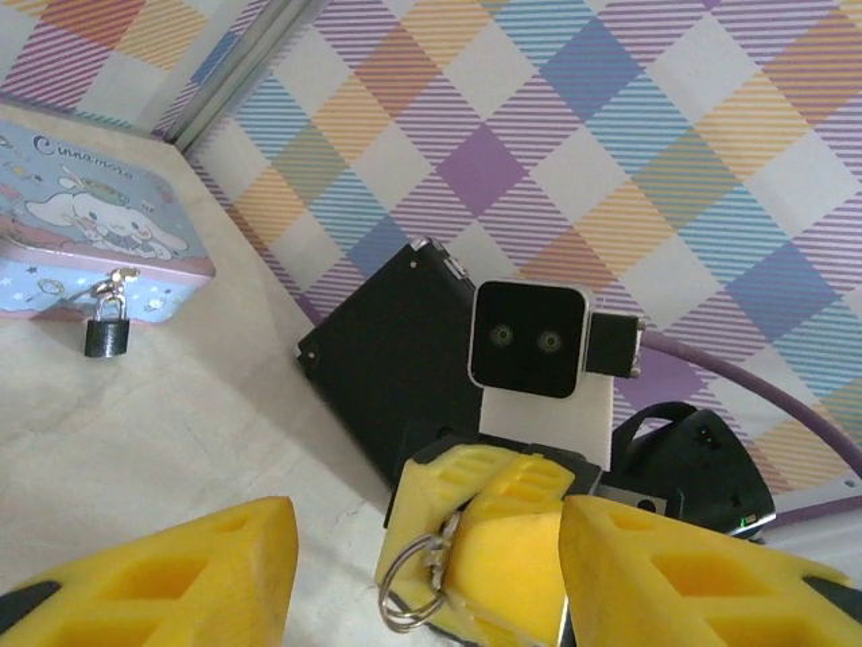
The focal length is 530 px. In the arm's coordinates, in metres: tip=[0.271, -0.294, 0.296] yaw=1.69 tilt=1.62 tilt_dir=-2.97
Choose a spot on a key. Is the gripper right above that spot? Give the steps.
Key: at (437, 553)
Going straight down, the gripper lands: below the picture
Error right in the picture ≈ 0.018 m
Error up in the picture ≈ 0.016 m
Picture right, in the arm's axes = (cos(yaw), sin(yaw)) = (cos(1.69), sin(1.69)) = (-0.119, 0.993)
Picture up, in the arm's axes = (-sin(yaw), cos(yaw)) = (-0.993, -0.119)
Move = error right × picture right + error up × picture up = 0.018 × (-0.119, 0.993) + 0.016 × (-0.993, -0.119) = (-0.018, 0.016) m
Target = tip + move = (0.271, -0.294) + (-0.018, 0.016) = (0.253, -0.278) m
Length of the move = √((-0.018)² + 0.016²) = 0.024 m
Lined up (within 0.02 m)? 0.024 ≥ 0.02, so no
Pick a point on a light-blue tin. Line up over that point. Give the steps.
Light-blue tin: at (81, 223)
Going straight down, the gripper lands: below the picture
Error right in the picture ≈ -0.169 m
Error up in the picture ≈ 0.307 m
Picture right, in the arm's axes = (cos(yaw), sin(yaw)) = (cos(1.69), sin(1.69)) = (-0.119, 0.993)
Picture up, in the arm's axes = (-sin(yaw), cos(yaw)) = (-0.993, -0.119)
Move = error right × picture right + error up × picture up = -0.169 × (-0.119, 0.993) + 0.307 × (-0.993, -0.119) = (-0.285, -0.204) m
Target = tip + move = (0.271, -0.294) + (-0.285, -0.204) = (-0.014, -0.498) m
Length of the move = √((-0.285)² + (-0.204)²) = 0.350 m
Lined up before moving (within 0.02 m)? 0.350 ≥ 0.02, so no
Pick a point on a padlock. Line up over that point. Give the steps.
Padlock: at (107, 328)
Going straight down, the gripper lands: below the picture
Error right in the picture ≈ -0.108 m
Error up in the picture ≈ 0.299 m
Picture right, in the arm's axes = (cos(yaw), sin(yaw)) = (cos(1.69), sin(1.69)) = (-0.119, 0.993)
Picture up, in the arm's axes = (-sin(yaw), cos(yaw)) = (-0.993, -0.119)
Move = error right × picture right + error up × picture up = -0.108 × (-0.119, 0.993) + 0.299 × (-0.993, -0.119) = (-0.284, -0.143) m
Target = tip + move = (0.271, -0.294) + (-0.284, -0.143) = (-0.013, -0.437) m
Length of the move = √((-0.284)² + (-0.143)²) = 0.318 m
Lined up before moving (within 0.02 m)? 0.318 ≥ 0.02, so no
